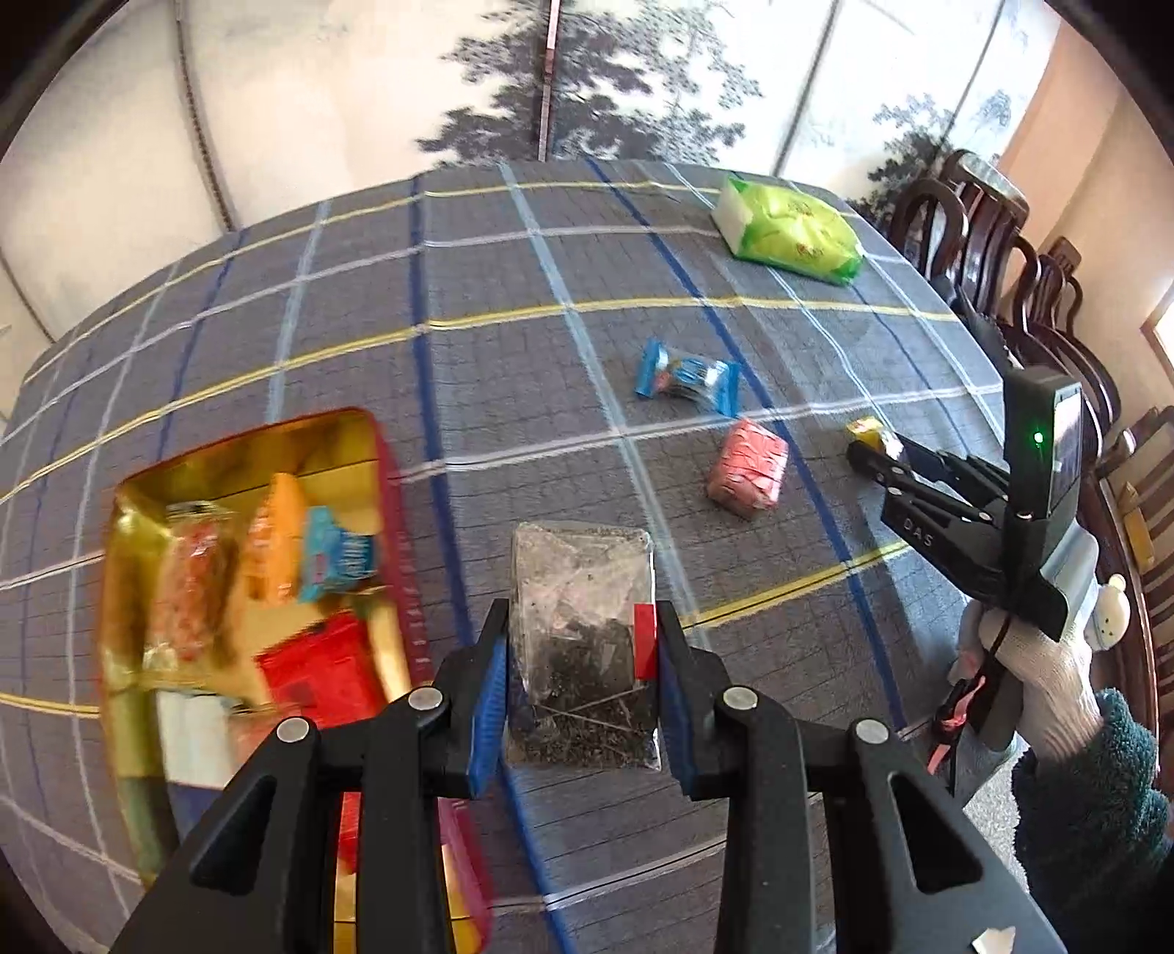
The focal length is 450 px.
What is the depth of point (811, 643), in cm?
20.8
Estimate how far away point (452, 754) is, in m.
0.066
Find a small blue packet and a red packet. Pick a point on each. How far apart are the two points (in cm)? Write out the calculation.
Small blue packet: at (674, 372), depth ≈ 25.3 cm
Red packet: at (752, 461), depth ≈ 22.2 cm
Offset across the image ≈ 6.4 cm
Depth offset = 25.3 - 22.2 = 3.1 cm
Distance = √(offset across the image² + depth offset²) = √(6.4² + 3.1²) = 7.1 cm
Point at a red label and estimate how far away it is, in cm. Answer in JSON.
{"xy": [646, 614], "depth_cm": 10.2}
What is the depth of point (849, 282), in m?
0.362
